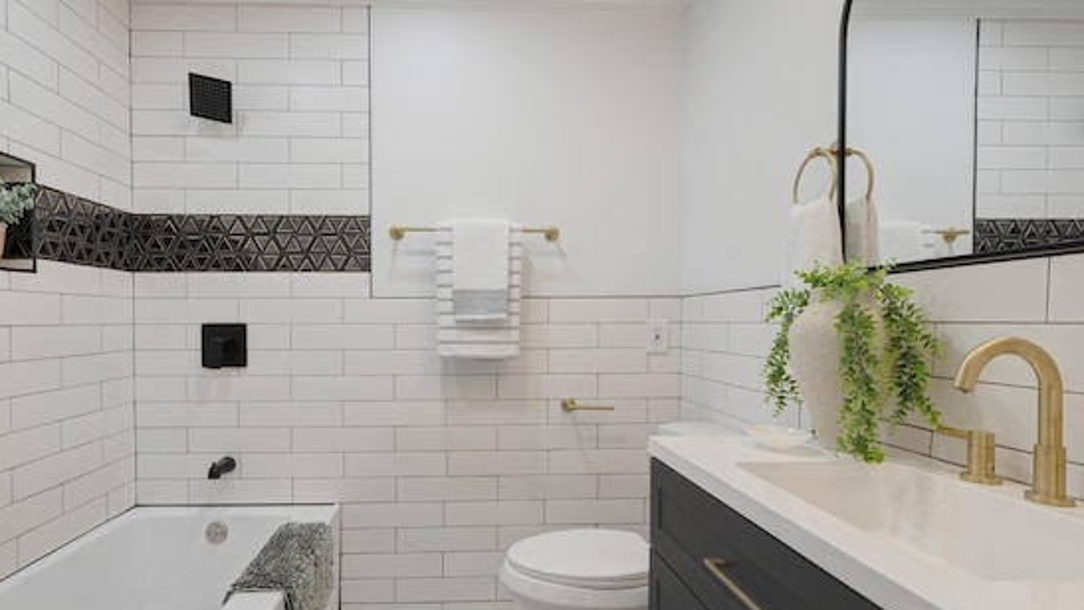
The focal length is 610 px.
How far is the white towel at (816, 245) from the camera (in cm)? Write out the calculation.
Opposite edges: (805, 202), (797, 285)
Actual span ≈ 19.2 cm
Apparent span = √((805 − 797)² + (285 − 202)²) = 83 px
Depth = focal length × actual span / apparent span = 610 × 19.2 / 83 = 141.1 cm
